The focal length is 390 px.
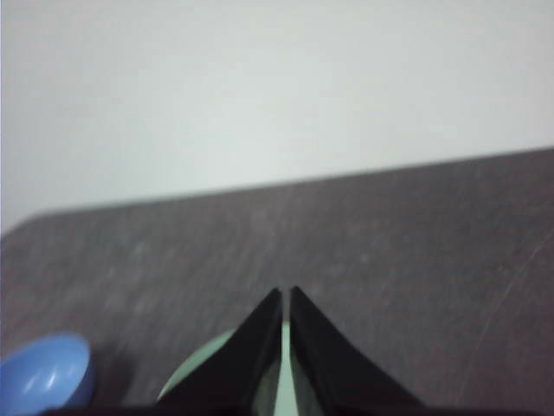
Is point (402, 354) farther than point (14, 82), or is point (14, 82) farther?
point (14, 82)

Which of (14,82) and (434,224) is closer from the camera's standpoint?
(434,224)

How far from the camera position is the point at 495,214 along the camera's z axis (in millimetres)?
566

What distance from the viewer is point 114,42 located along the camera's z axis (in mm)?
721

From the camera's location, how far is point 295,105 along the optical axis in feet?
2.384

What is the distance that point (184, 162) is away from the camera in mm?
834

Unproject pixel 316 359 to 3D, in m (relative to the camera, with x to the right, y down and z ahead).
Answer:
(0.007, 0.031, 0.080)

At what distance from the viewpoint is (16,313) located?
61.9 cm

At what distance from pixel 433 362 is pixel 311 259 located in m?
0.228

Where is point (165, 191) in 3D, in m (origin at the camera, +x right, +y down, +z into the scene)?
(-0.267, -0.036, 0.882)

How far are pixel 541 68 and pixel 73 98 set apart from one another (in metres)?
0.856

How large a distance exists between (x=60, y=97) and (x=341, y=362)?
2.928 feet

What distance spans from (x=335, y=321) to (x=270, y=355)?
1.263 ft

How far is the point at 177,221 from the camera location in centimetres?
77.6

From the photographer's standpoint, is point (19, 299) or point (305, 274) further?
point (19, 299)

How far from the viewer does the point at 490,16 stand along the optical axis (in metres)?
0.602

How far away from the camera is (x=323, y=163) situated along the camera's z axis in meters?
0.781

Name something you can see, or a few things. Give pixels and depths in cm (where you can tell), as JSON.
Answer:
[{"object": "green plate", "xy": [195, 364]}, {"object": "blue bowl", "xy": [43, 373], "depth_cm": 46.3}]
